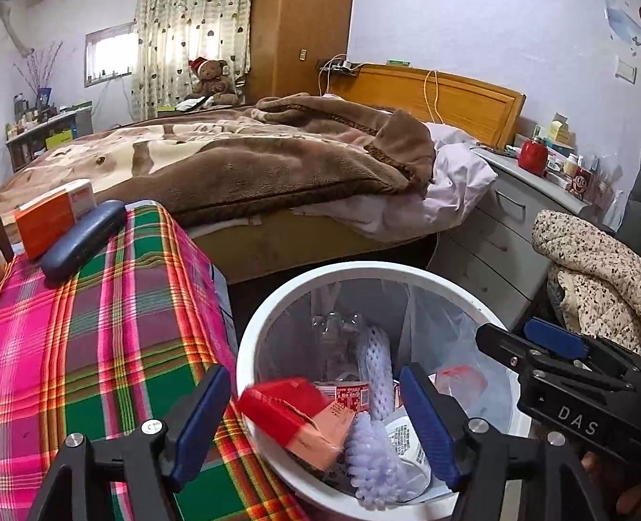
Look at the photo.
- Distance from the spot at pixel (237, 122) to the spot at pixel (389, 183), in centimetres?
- 100.4 centimetres
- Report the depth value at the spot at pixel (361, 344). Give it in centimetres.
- Around 30.5 centimetres.
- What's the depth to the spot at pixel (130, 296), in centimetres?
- 22.8 centimetres or so.
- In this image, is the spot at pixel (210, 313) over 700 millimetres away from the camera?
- no
